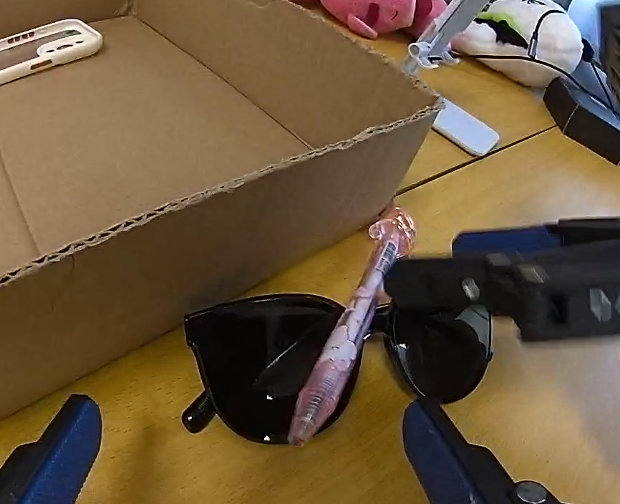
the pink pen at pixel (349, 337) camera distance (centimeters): 13.5
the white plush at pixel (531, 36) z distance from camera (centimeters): 45.4
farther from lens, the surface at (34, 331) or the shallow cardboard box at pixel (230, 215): shallow cardboard box at pixel (230, 215)
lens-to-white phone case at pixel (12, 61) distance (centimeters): 26.1
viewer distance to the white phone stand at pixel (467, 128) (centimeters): 35.1
